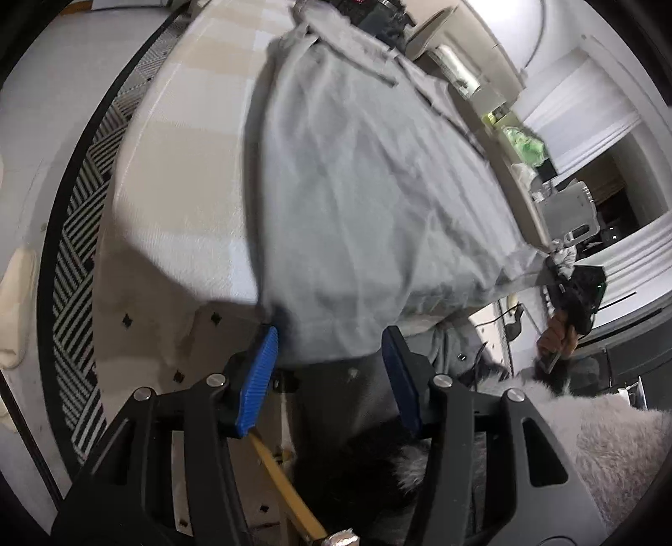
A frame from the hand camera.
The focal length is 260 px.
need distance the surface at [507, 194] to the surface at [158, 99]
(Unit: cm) 70.9 cm
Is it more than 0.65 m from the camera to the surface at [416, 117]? no
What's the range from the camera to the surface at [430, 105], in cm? 43.1 cm
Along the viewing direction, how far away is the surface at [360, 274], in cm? 14.9 cm
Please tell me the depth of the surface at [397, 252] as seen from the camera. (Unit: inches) 6.9 in
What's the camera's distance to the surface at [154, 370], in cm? 39.5 cm
